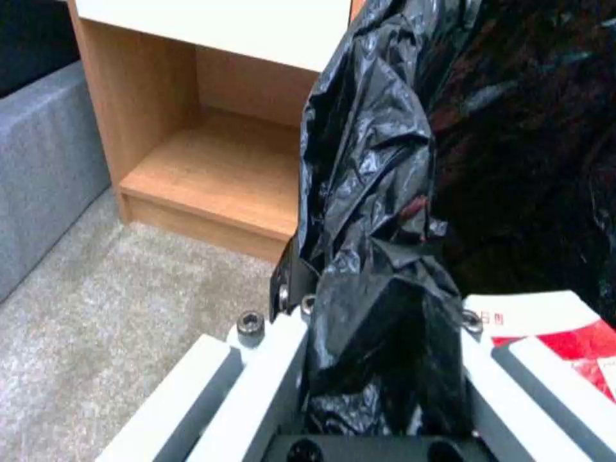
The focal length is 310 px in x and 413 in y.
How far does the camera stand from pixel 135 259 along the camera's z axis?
541 mm

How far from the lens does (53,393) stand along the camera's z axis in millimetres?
394

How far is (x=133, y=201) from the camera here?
0.574 metres

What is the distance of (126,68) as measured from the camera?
1.695ft

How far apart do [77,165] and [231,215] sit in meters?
0.287

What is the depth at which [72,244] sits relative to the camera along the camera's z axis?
0.541m

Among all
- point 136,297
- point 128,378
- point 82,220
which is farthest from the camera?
point 82,220

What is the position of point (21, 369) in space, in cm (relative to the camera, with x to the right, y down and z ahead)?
(-37.3, 13.7, 40.6)

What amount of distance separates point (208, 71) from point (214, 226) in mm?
333

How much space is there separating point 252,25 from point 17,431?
45.4cm

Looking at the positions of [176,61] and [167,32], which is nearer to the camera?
[167,32]

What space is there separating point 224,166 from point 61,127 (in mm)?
265

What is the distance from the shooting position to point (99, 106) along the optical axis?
0.488m

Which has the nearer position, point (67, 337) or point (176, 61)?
point (67, 337)

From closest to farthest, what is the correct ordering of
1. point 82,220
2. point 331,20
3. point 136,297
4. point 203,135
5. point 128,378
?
1. point 331,20
2. point 128,378
3. point 136,297
4. point 82,220
5. point 203,135

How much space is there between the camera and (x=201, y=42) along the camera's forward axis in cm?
40.1

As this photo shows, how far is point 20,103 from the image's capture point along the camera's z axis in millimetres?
456

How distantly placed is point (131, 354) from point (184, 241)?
183 millimetres

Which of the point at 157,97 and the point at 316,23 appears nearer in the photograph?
the point at 316,23

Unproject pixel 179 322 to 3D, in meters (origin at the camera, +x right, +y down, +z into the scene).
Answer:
(-0.193, 0.105, 0.477)

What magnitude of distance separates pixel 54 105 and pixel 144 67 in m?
0.144

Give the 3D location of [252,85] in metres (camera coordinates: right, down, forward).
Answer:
(-0.125, -0.254, 0.726)

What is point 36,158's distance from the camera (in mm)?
474
